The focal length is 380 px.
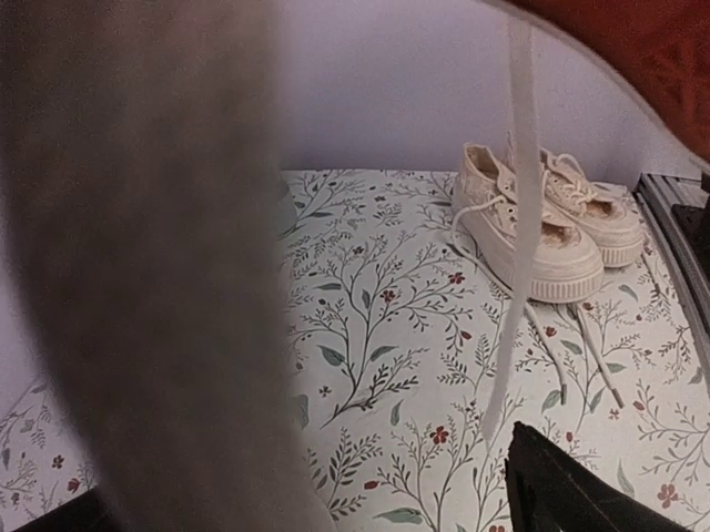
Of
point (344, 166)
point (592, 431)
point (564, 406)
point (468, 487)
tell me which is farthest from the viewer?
point (344, 166)

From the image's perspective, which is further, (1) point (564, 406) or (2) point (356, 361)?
(2) point (356, 361)

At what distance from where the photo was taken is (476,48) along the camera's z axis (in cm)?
49.8

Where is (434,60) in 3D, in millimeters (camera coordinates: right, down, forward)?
(132, -319, 535)

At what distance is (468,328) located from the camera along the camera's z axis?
0.332 metres

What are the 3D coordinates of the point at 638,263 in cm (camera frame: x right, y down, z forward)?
(33.3, 0.3, 35.3)

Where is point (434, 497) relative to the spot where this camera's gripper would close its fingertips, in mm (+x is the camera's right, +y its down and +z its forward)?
(56, 108, 124)

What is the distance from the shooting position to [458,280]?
0.386 meters

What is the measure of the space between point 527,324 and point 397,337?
0.123 m

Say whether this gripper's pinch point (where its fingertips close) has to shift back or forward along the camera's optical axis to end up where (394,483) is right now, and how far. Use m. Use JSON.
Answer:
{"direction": "forward", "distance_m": 0.137}

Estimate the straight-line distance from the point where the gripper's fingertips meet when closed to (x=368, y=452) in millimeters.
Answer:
184

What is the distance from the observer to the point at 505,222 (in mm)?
371

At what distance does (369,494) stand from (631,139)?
63.6cm

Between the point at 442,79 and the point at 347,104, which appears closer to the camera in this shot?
the point at 442,79

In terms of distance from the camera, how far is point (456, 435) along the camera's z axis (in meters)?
0.253

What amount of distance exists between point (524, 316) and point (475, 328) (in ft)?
0.167

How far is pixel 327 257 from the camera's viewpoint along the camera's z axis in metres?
0.454

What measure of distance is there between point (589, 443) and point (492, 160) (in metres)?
0.341

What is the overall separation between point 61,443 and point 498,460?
40.3 centimetres

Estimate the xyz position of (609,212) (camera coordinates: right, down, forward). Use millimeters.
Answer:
(305, -57, 374)

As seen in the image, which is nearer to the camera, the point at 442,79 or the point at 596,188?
the point at 596,188

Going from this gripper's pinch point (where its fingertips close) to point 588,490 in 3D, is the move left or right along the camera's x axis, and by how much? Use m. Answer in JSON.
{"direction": "right", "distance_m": 0.047}

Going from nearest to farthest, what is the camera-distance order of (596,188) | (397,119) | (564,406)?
(564,406), (596,188), (397,119)

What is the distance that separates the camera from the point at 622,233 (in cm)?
32.8

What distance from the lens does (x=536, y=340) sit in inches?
12.00

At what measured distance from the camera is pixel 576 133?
519mm

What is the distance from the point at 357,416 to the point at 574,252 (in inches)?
9.36
